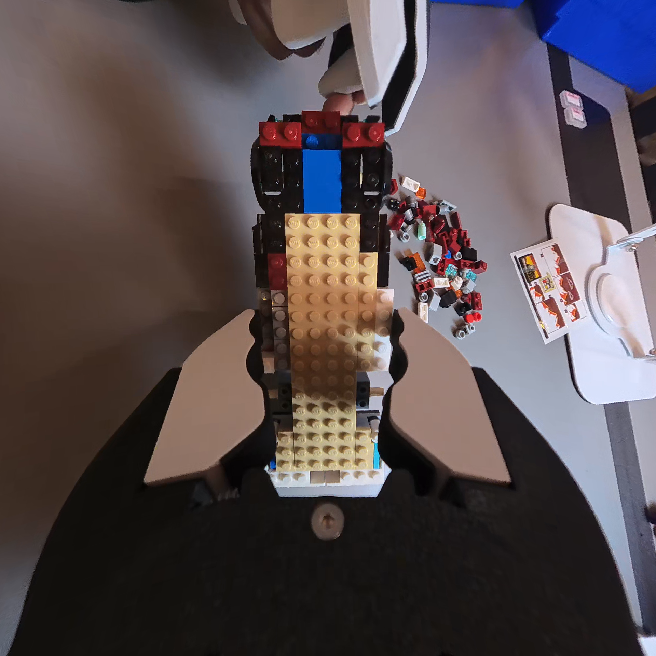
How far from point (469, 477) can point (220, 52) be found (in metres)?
0.29

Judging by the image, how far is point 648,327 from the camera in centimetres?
34.8

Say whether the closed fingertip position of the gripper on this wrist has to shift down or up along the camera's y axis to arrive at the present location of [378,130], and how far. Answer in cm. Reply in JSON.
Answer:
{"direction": "up", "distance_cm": 6.6}

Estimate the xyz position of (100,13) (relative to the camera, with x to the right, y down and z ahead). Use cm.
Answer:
(-14.2, -19.6, 17.1)

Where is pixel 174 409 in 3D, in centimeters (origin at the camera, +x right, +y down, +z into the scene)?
(-4.2, 2.2, 7.5)

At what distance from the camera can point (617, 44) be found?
38.1 centimetres

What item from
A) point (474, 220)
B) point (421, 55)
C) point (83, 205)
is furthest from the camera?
point (474, 220)

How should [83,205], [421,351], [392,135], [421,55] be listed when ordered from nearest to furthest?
[421,351] → [421,55] → [83,205] → [392,135]

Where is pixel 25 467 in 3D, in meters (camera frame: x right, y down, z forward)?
(-0.140, 0.065, 0.127)

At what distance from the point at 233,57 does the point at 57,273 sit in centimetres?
19.2

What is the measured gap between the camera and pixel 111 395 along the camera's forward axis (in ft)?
0.47

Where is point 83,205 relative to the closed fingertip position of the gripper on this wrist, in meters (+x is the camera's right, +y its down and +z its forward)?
(-0.135, -0.059, 0.008)

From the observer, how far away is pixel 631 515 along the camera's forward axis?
0.28m

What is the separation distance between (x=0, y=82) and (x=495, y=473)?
282 millimetres

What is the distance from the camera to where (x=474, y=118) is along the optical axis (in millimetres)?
293

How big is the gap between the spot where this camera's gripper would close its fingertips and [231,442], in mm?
89

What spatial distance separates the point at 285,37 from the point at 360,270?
11.0 centimetres

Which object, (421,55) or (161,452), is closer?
(161,452)

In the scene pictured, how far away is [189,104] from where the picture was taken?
18.3 centimetres

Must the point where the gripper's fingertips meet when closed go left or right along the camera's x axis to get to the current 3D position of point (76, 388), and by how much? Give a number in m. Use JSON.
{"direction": "left", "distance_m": 0.127}

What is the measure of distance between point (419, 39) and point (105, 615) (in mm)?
205

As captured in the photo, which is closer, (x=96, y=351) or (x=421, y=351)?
(x=421, y=351)

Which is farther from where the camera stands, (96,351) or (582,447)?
(582,447)

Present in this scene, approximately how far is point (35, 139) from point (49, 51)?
57 mm

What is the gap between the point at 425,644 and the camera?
3.7cm

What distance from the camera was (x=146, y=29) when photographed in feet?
0.59

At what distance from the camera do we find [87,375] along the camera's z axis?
0.464ft
